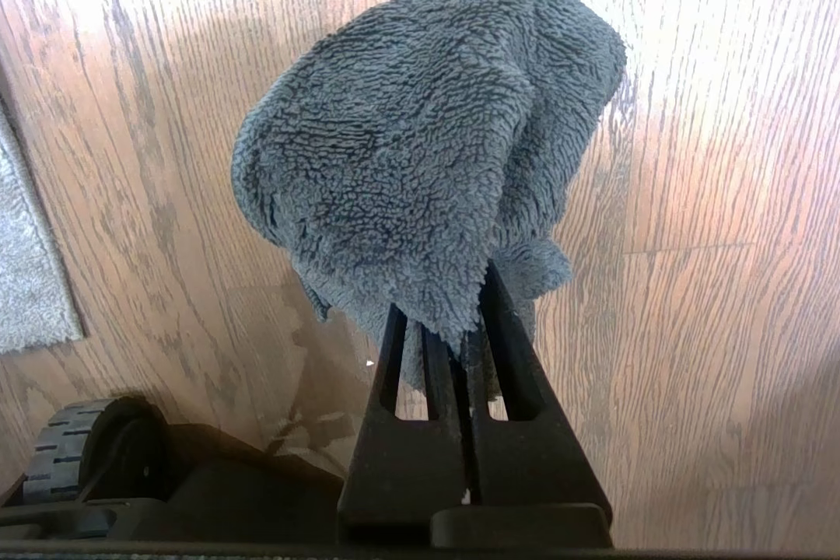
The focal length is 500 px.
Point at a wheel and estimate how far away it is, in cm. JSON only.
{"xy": [101, 449], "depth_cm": 45.5}
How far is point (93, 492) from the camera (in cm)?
42.0
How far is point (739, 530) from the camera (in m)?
0.609
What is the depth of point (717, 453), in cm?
55.9
